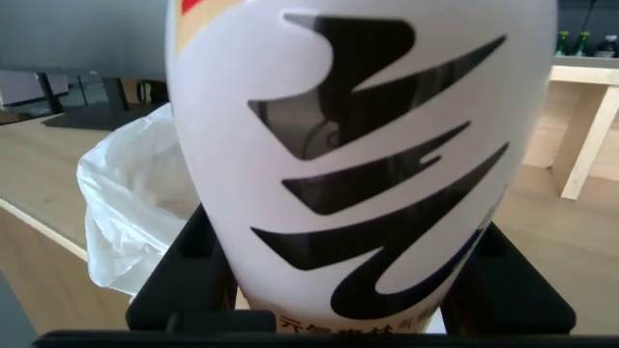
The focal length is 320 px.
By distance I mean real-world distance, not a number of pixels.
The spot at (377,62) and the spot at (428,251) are 4.1 cm apart.
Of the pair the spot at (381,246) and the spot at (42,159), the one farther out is the spot at (42,159).
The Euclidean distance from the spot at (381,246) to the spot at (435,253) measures 1.3 cm.
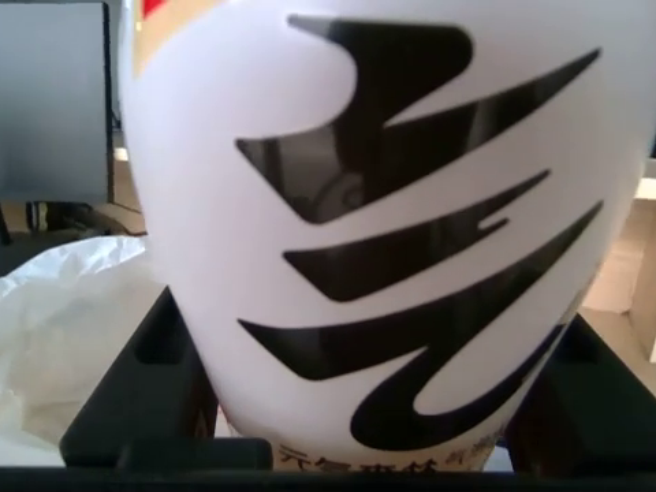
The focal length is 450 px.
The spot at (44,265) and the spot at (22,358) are 7.9 cm apart.
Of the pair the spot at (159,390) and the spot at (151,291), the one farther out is the spot at (151,291).
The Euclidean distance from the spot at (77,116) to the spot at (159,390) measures 68.7 cm.
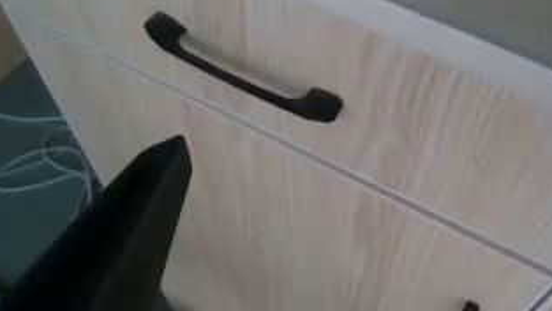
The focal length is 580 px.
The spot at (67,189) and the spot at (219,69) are 106.8 cm apart.
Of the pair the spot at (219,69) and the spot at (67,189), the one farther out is the spot at (67,189).
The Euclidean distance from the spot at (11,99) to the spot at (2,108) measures 2.7 cm.
